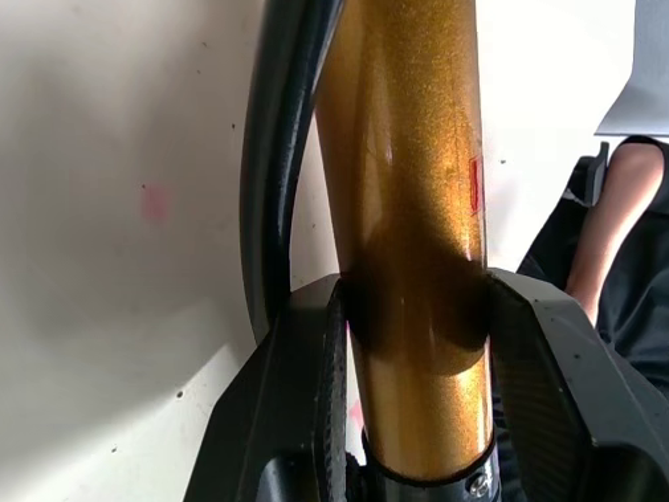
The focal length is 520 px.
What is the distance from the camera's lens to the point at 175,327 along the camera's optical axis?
0.321 ft

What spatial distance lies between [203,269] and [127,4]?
0.046m

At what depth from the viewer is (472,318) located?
92 millimetres

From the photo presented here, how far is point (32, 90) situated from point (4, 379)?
1.60 inches

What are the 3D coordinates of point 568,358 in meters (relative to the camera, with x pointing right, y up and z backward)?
(0.030, -0.014, -0.066)

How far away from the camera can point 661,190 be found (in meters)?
0.805

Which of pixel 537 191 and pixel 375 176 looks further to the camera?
pixel 537 191

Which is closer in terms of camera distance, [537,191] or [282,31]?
[282,31]

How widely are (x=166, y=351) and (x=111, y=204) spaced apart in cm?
2.9

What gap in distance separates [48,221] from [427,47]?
0.061 metres

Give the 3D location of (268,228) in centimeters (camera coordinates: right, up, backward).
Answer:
(-1.0, 0.4, -8.1)

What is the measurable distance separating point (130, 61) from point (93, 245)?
0.095 feet

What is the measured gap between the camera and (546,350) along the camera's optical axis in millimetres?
68

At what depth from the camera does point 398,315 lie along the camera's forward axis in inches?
3.53

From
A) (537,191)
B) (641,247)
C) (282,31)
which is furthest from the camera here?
(641,247)

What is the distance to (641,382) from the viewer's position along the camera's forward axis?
62 millimetres

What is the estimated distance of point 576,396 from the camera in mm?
61

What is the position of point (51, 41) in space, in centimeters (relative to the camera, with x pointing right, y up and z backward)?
(-3.9, 2.9, -7.1)

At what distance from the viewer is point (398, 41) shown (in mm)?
74

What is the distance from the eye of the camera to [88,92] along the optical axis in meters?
0.077

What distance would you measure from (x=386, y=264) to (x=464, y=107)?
0.028m

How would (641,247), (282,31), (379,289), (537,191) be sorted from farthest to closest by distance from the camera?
(641,247) > (537,191) > (379,289) > (282,31)

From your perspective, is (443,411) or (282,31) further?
(443,411)
